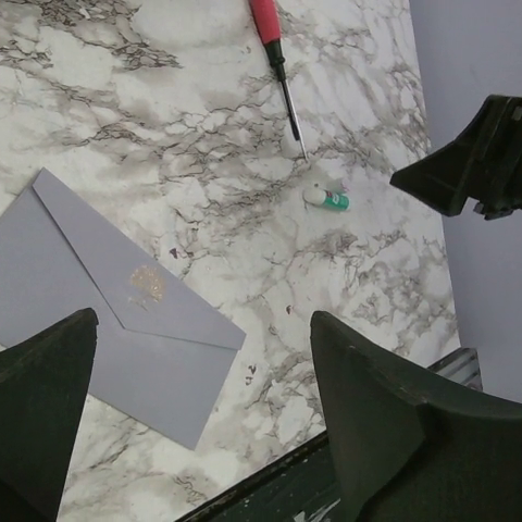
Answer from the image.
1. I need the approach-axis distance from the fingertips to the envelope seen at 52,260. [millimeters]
106 millimeters.
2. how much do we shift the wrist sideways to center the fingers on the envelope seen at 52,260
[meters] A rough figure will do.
0.11 meters to the left.
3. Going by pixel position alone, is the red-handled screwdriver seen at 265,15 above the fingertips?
Yes.
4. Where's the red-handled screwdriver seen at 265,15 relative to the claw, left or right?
Right.
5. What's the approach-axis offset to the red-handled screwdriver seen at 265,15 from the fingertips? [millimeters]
409 millimeters.
